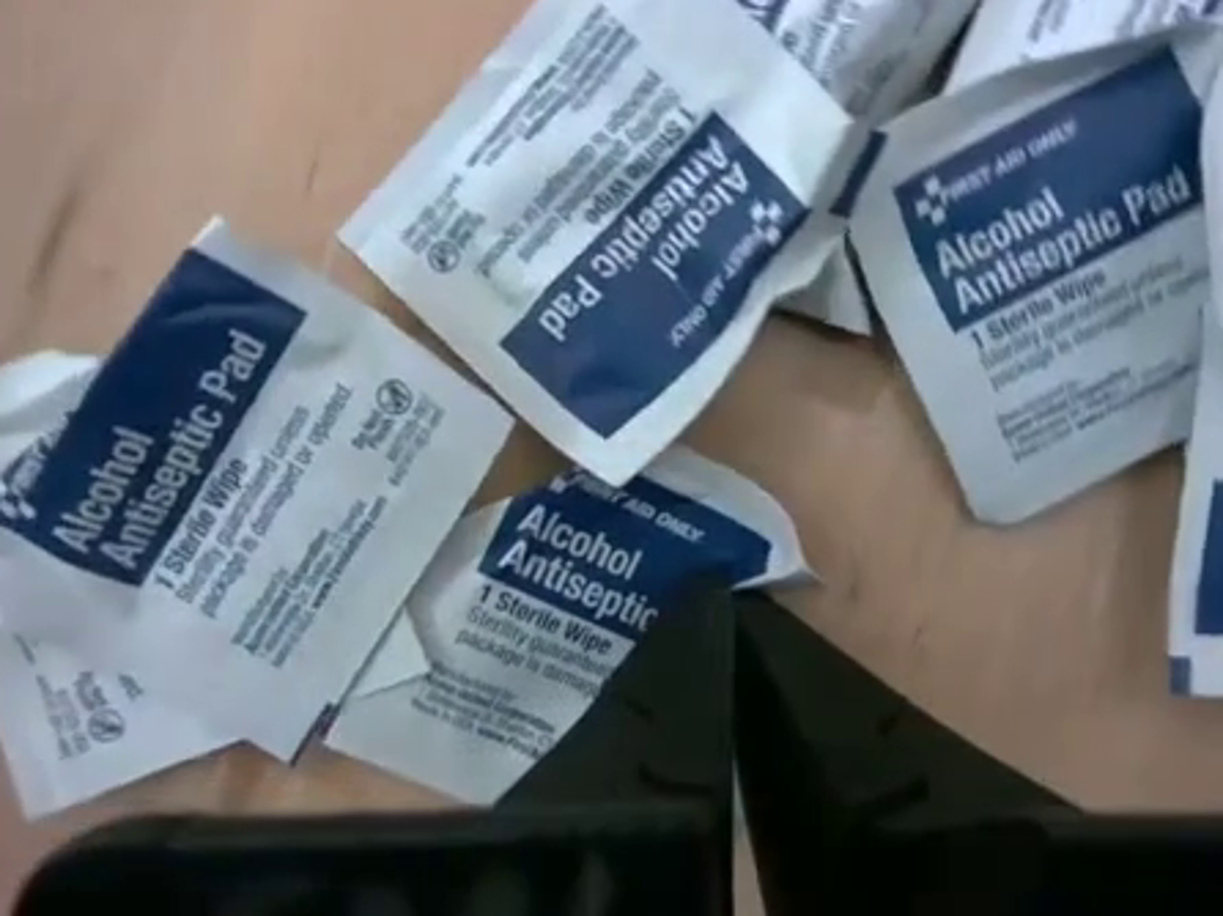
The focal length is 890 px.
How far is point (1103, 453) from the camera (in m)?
0.090
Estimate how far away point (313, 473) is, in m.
0.085
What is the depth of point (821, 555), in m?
0.091
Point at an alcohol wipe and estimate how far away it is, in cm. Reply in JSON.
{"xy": [204, 533], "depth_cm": 8.4}
